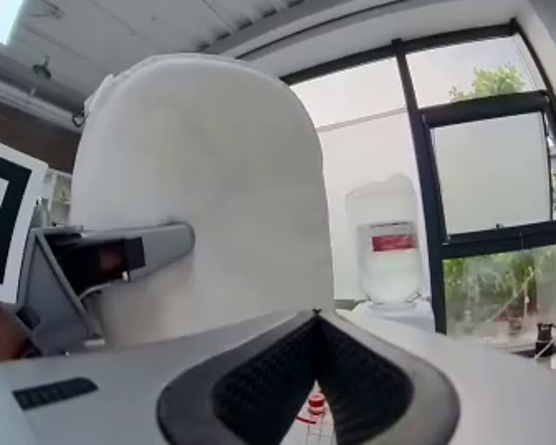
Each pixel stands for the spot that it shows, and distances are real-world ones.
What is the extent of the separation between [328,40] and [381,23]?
398 millimetres

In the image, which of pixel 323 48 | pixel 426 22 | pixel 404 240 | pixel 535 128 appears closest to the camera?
pixel 404 240

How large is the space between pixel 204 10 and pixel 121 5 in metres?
0.685

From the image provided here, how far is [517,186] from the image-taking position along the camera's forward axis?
3.290 feet

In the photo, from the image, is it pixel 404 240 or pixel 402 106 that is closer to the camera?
pixel 404 240

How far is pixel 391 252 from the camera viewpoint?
0.780 metres

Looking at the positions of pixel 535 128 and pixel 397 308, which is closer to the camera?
pixel 397 308

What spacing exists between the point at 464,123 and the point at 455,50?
1.941 ft

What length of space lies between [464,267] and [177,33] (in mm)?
2786

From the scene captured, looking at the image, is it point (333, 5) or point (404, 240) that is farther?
point (333, 5)

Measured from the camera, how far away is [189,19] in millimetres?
1609

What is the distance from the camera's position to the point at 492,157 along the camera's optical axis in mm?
1081

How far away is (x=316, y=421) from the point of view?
0.726 meters

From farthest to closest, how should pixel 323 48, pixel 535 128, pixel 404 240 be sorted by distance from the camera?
pixel 323 48 > pixel 535 128 > pixel 404 240

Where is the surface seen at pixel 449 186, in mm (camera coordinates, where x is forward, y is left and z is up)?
(1212, -976, 190)

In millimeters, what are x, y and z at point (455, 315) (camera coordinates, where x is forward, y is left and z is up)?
(1206, -1006, -571)

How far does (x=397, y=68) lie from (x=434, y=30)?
0.417 metres

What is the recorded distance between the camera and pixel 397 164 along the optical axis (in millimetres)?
1394

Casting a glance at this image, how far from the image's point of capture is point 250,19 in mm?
1625

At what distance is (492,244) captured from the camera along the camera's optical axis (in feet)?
3.302

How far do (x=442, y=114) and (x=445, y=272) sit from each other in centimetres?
93.1

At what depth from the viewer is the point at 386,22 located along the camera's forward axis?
48.83 inches

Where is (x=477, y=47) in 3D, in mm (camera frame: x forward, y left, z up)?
(1112, -1338, 1174)
